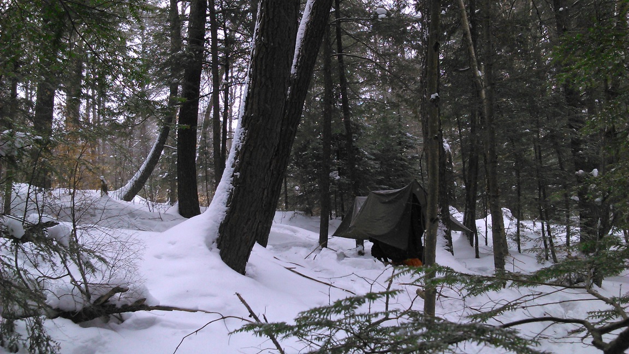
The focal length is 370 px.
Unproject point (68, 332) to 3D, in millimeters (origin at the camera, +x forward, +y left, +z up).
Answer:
(2881, 1904, -1203)

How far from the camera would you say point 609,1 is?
18.4 feet

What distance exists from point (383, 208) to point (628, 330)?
7.95 m

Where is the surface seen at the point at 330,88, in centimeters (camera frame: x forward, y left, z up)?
(1051, -45, 251)

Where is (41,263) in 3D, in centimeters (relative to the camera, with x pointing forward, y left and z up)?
(308, 226, -72)

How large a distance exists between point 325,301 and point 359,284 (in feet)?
6.02

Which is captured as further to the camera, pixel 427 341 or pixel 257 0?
pixel 257 0

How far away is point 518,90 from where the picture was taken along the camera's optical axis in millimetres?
9727

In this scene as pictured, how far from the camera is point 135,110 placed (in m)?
4.43

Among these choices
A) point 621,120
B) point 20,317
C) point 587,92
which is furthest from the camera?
point 587,92

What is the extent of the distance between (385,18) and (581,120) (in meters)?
5.85

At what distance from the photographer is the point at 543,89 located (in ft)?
28.8

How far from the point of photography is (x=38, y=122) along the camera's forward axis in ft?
20.8

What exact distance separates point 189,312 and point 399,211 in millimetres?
6303

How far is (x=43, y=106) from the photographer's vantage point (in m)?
7.51

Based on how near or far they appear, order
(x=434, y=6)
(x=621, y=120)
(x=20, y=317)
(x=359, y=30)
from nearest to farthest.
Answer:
(x=20, y=317)
(x=434, y=6)
(x=621, y=120)
(x=359, y=30)

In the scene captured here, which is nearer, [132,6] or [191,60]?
[132,6]

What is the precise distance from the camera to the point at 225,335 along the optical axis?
3.18 meters

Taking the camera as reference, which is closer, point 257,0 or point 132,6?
point 132,6

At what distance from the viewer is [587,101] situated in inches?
338

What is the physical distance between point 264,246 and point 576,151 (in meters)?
8.24

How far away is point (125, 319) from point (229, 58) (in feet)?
30.7

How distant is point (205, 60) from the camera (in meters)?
10.4
